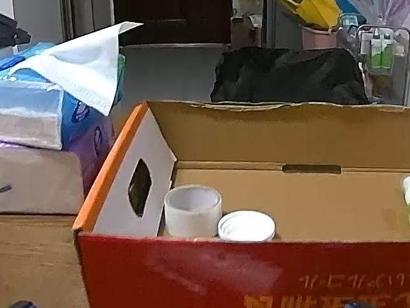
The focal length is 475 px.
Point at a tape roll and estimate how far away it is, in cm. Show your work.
Position in the image: (191, 210)
Endpoints: (164, 211), (222, 211)
Span in pixels = 222 - 164 = 58 px
True span ≈ 4.4 cm
Depth = focal length · true span / span in pixels = 475 · 4.4 / 58 = 36.0 cm
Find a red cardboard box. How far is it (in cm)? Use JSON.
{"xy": [321, 279], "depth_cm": 24.3}
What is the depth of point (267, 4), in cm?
281.9
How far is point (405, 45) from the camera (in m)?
1.802
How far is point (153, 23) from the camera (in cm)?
451.6
